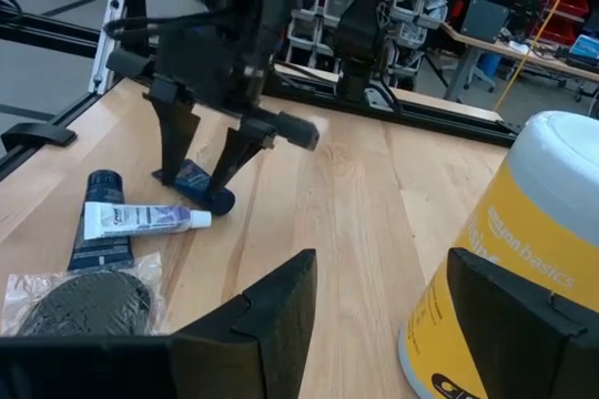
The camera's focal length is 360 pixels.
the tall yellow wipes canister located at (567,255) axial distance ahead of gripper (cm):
5.4
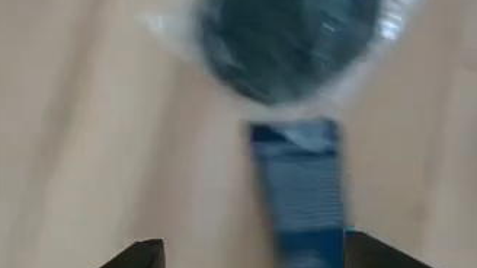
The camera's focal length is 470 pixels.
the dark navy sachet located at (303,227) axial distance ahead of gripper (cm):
8.6
